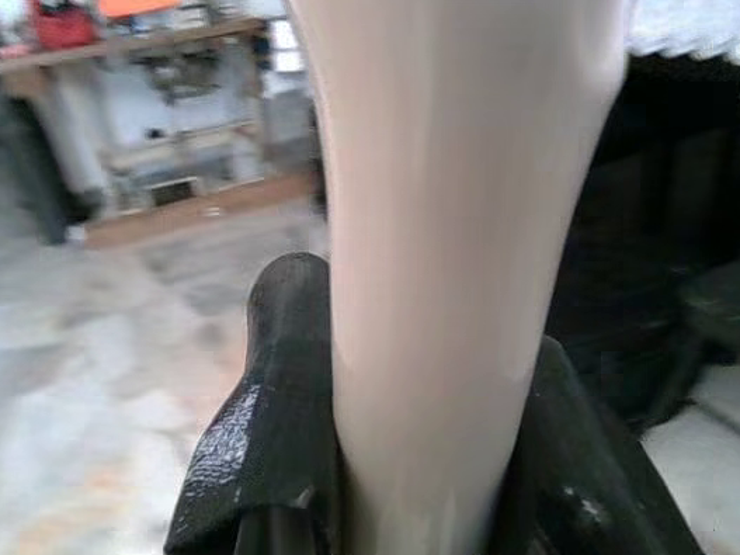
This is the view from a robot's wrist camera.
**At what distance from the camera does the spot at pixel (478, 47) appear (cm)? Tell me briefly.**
The depth of the spot at pixel (478, 47) is 5 cm.

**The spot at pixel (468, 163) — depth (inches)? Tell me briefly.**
The distance from the camera to the spot at pixel (468, 163) is 2 in.

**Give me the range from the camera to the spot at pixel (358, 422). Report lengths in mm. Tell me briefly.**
Along the camera's viewing axis, the spot at pixel (358, 422) is 60 mm out.

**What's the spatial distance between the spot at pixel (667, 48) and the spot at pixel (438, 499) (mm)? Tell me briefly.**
The distance from the spot at pixel (667, 48) to the spot at pixel (438, 499) is 1176 mm.

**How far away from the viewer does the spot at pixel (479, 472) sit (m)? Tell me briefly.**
Measured from the camera, the spot at pixel (479, 472) is 0.06 m away.

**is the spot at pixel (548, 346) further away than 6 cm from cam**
Yes.

